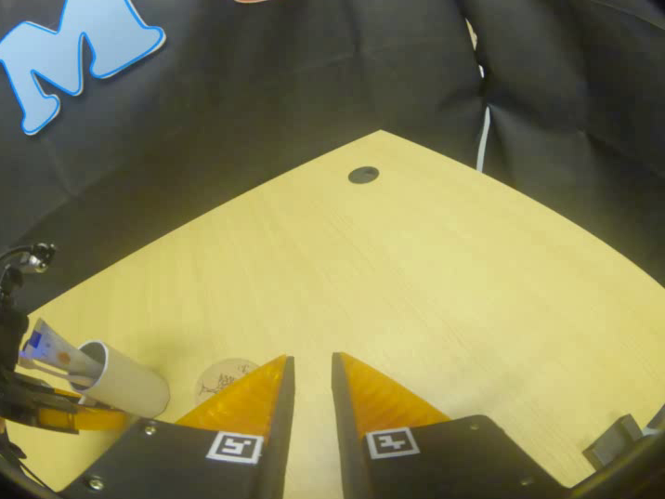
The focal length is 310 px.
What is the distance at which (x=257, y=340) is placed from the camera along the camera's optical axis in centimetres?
29.7

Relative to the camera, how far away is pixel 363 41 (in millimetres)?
449

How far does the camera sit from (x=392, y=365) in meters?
0.240

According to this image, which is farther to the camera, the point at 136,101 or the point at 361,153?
the point at 361,153

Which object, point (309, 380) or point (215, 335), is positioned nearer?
point (309, 380)

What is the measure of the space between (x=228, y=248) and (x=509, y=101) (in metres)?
0.618

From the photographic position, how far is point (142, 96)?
0.361 metres

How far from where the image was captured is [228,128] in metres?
0.478

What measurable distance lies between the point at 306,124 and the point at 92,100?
0.421 metres

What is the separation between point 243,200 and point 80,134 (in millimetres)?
364

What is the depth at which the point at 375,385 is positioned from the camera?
11.5cm

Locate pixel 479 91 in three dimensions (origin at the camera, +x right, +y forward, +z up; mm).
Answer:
(337, 513, 386)

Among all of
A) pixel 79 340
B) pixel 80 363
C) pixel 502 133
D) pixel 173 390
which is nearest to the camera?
pixel 80 363

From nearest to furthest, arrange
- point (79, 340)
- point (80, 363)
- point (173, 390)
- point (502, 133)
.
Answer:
point (80, 363)
point (173, 390)
point (79, 340)
point (502, 133)

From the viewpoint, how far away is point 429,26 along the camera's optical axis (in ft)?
1.348

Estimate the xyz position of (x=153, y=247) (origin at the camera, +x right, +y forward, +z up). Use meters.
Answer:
(-0.361, 0.525, -0.001)

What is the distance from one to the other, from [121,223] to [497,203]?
67.1 cm

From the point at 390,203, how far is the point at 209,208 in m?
0.371

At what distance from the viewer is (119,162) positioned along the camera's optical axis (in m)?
0.418

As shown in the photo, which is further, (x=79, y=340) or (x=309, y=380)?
(x=79, y=340)

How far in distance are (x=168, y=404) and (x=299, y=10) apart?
70.7 cm

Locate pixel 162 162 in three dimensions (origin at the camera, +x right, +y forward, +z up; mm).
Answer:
(-310, 461, 179)

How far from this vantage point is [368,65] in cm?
49.2
